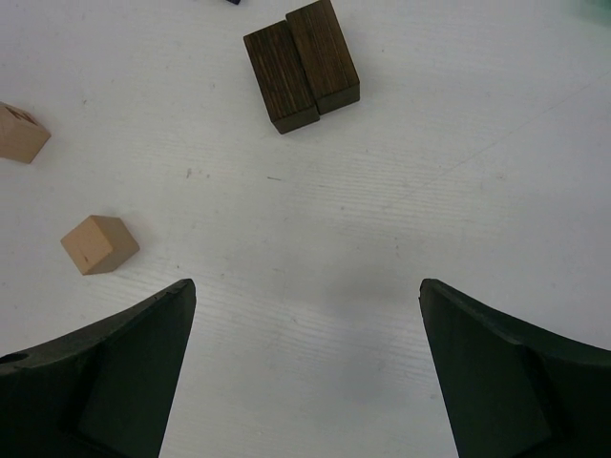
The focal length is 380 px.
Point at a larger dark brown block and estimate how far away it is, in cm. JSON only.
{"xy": [326, 54], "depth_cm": 22.6}
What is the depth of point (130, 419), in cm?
9.7
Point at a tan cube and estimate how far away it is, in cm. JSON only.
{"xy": [99, 244], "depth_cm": 24.4}
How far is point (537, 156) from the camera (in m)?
0.235
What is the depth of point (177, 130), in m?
0.270
